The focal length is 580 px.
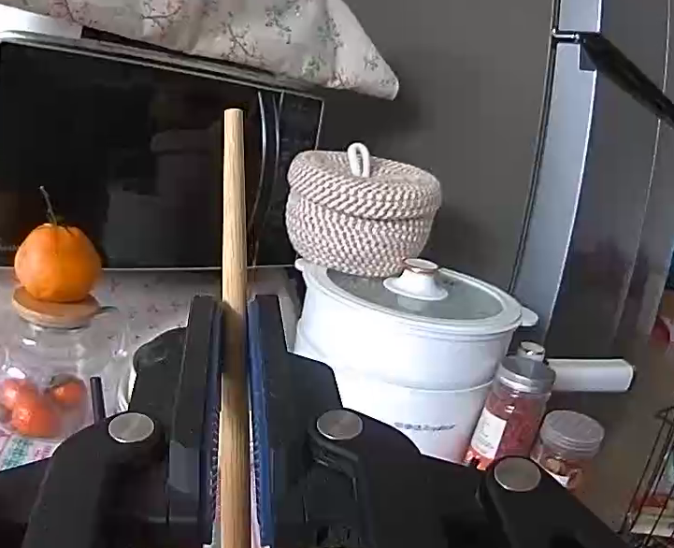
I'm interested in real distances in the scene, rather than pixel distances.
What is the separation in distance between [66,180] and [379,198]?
0.341m

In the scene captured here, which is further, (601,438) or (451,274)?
(451,274)

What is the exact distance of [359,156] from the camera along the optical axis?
661 millimetres

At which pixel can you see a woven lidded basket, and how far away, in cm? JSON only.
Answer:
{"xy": [362, 205], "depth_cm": 57.4}

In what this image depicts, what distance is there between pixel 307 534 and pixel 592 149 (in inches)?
31.29

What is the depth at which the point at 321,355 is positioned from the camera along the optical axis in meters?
0.566

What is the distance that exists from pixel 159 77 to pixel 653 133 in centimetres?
95.5

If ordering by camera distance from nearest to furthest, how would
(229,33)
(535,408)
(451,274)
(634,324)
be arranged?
(535,408)
(229,33)
(451,274)
(634,324)

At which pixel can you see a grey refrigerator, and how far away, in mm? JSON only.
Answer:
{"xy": [516, 4], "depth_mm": 776}

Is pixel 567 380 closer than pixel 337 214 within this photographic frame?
No

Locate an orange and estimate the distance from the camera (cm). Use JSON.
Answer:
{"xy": [58, 263], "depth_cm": 47.7}

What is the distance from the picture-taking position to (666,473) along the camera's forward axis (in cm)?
63.0

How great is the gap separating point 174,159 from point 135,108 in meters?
0.086

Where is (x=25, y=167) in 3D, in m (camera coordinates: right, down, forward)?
(-0.329, -0.105, 0.538)

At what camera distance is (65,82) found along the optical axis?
0.537 m

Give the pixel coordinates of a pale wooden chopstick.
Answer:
(233,378)

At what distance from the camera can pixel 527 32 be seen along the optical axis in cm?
77.0

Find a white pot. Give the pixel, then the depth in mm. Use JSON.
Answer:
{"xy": [408, 340], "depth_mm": 519}

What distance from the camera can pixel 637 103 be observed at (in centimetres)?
88.8

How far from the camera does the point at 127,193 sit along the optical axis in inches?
25.16

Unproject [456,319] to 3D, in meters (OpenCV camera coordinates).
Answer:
(0.113, 0.045, 0.535)

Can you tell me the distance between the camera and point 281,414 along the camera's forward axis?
3.35 inches

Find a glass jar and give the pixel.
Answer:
[53,368]
